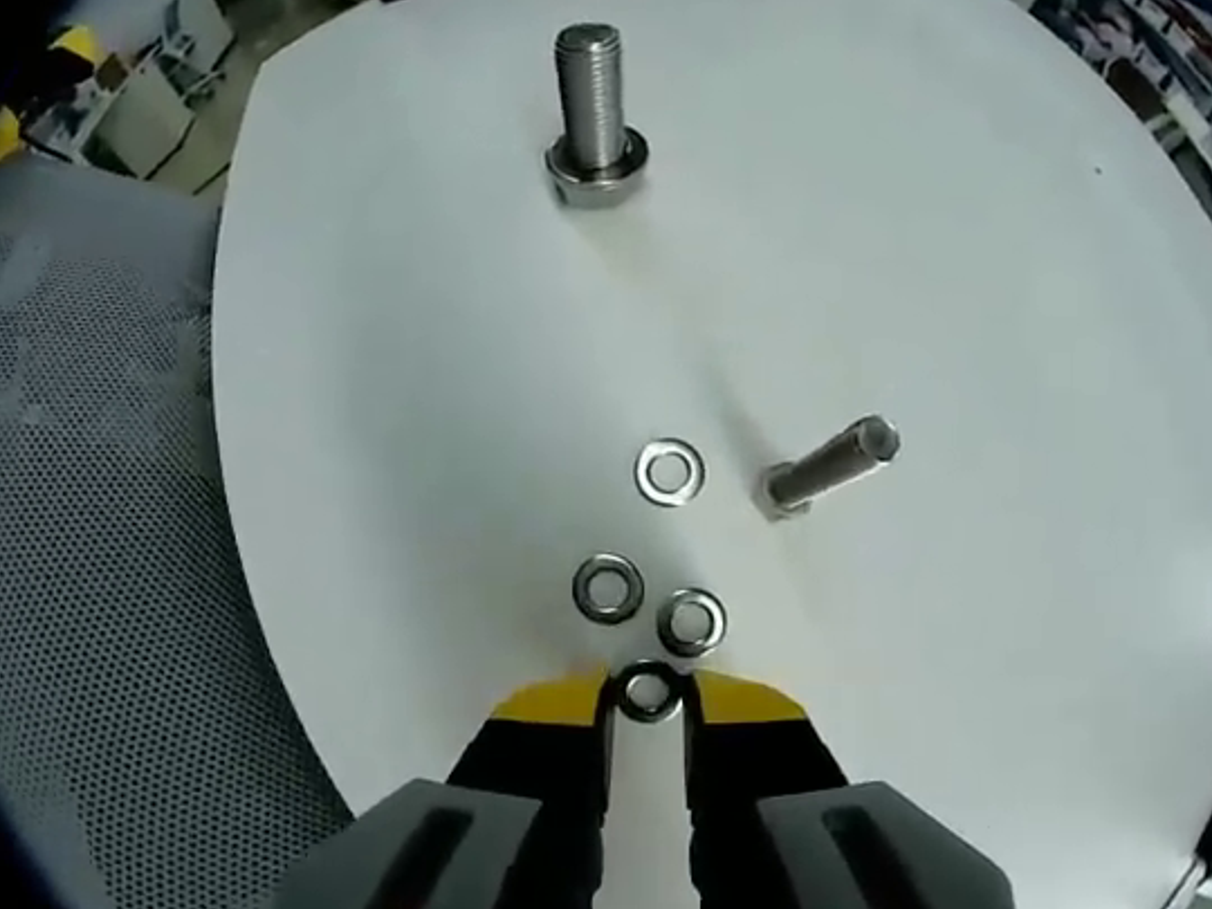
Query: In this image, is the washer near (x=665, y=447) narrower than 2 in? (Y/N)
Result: Y
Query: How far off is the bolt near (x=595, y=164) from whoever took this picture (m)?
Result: Depth: 0.138 m.
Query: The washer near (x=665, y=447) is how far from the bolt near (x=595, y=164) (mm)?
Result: Estimated: 100 mm.
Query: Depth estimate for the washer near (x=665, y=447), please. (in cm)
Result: Its depth is about 13.9 cm.
